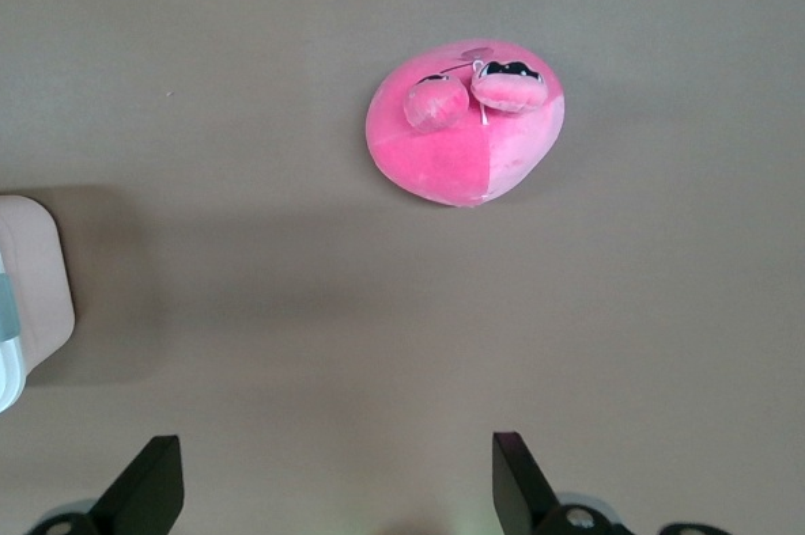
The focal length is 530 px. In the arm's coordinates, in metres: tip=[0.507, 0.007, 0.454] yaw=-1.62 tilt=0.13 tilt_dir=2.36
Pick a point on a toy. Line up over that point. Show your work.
Toy: at (465, 118)
Going straight down, the gripper lands at: (394, 218)
Gap right in the image ≈ 0.064 m
Gap up in the image ≈ 0.105 m
Image right, in the arm's axes = (cos(yaw), sin(yaw)) = (cos(-1.62), sin(-1.62)) = (-0.049, -0.999)
Image up, in the arm's axes = (-sin(yaw), cos(yaw)) = (0.999, -0.049)
Move = gap right × image right + gap up × image up = 0.064 × (-0.049, -0.999) + 0.105 × (0.999, -0.049) = (0.102, -0.069) m
Target = tip + move = (0.507, 0.007) + (0.102, -0.069) = (0.609, -0.062) m
Distance to move = √(0.102² + (-0.069)²) = 0.123 m
Lined up before moving (within 0.02 m)? 0.123 ≥ 0.02, so no
